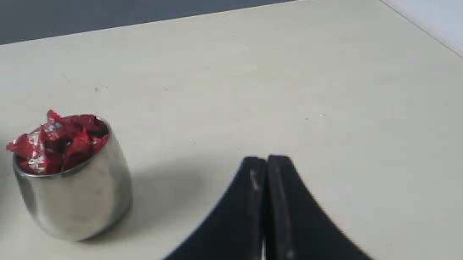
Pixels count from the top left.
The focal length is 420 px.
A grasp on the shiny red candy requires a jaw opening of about 0.039 m.
